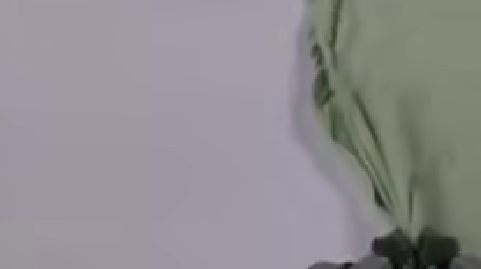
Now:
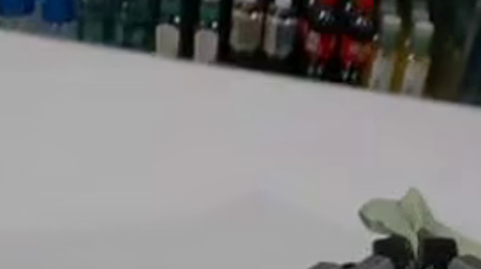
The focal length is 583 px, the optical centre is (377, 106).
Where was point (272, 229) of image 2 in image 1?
out of view
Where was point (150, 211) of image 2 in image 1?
out of view
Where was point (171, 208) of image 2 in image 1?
out of view
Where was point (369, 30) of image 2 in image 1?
out of view
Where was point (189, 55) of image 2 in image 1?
out of view
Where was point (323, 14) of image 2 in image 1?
out of view
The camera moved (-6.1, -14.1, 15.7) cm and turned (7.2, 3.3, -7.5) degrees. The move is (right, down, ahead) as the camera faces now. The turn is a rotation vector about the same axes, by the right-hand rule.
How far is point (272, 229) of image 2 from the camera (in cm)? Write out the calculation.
Match in image 1: out of view, so can't triangulate
Depth by eye ~ 30.3 cm
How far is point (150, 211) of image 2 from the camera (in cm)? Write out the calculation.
Match in image 1: out of view, so can't triangulate
Depth by eye ~ 29.4 cm
